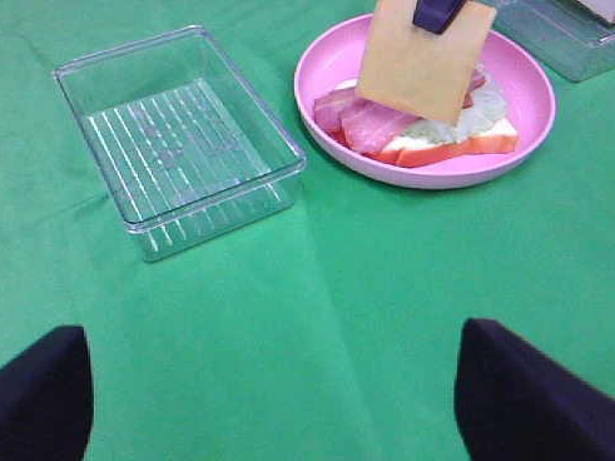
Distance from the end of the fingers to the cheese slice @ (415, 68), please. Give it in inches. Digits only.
14.6

